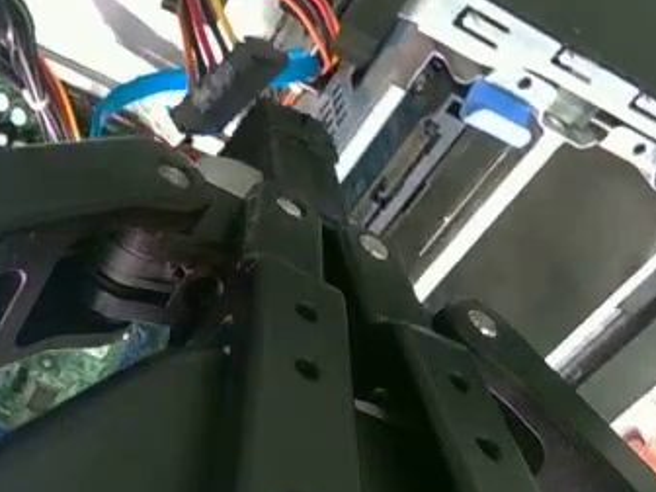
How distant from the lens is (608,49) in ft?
0.543

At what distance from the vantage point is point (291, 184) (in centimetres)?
12.8

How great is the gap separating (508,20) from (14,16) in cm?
17.2

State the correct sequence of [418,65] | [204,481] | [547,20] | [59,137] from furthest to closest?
1. [59,137]
2. [418,65]
3. [547,20]
4. [204,481]

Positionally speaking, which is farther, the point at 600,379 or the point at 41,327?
the point at 600,379

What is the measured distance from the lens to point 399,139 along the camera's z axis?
0.665 ft

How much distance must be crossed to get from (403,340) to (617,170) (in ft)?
0.586

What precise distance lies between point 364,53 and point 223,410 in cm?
10.5

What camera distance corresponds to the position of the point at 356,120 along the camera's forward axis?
209 millimetres

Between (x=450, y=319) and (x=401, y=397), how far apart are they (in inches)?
0.94

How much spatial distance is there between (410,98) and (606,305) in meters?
0.076

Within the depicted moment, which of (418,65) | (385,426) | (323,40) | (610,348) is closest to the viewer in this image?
(385,426)

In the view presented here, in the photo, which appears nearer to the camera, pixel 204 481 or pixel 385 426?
pixel 204 481

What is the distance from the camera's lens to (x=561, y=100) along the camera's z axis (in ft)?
0.630

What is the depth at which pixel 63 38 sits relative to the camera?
32.9 cm

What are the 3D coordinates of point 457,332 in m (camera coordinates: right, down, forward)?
(0.019, 0.012, 0.117)

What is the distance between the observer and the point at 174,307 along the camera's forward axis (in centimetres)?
10.7

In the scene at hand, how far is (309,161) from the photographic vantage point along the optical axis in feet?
0.464

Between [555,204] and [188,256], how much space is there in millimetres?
204

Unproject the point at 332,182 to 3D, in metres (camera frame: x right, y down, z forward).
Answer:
(0.001, -0.011, 0.140)

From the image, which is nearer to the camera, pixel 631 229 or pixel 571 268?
pixel 631 229

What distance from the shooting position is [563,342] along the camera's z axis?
0.224 meters

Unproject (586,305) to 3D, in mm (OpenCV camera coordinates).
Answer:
(71, 16, 226)
